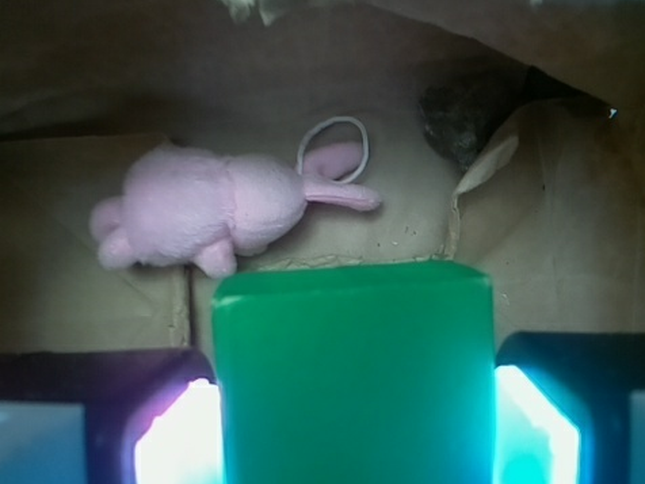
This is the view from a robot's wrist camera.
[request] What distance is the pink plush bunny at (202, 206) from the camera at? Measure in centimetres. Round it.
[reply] The pink plush bunny at (202, 206) sits about 17cm away.
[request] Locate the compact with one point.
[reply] The camera can't see the compact from here.
